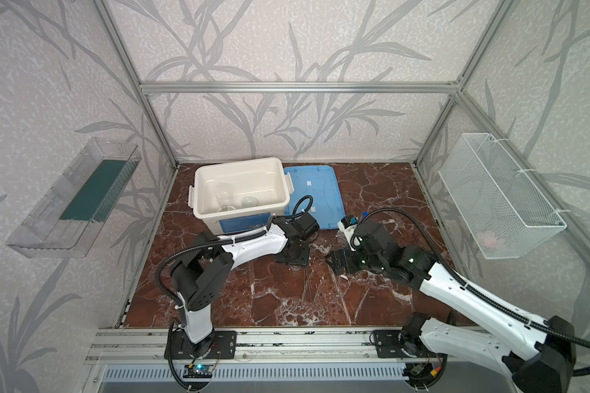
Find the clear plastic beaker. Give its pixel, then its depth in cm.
(222, 193), 101.8 cm
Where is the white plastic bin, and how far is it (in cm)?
(237, 196), 112.7 cm
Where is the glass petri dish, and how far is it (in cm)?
(249, 202), 106.9 cm
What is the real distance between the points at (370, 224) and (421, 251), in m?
0.117
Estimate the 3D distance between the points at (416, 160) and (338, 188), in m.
0.455
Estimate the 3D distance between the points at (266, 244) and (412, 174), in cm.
91.1
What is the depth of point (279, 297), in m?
0.842
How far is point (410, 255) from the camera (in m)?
0.541
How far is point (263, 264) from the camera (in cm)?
91.4
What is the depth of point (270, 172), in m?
1.055
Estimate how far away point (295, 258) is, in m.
0.781
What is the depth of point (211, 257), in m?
0.522
